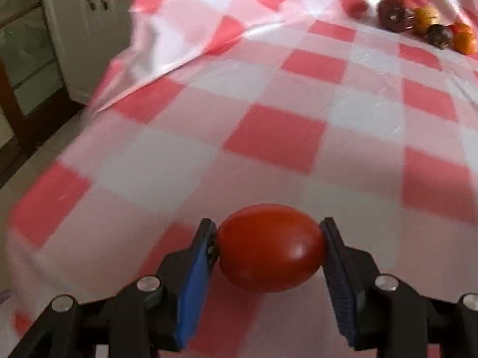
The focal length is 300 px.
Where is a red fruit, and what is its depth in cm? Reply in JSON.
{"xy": [271, 246], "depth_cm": 9.8}
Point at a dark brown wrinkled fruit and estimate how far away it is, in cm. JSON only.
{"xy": [396, 18], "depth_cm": 35.5}
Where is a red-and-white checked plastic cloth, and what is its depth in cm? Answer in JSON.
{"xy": [255, 86], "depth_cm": 23.5}
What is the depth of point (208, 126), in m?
0.196
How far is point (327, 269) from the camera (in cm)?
10.6
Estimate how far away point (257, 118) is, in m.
0.206
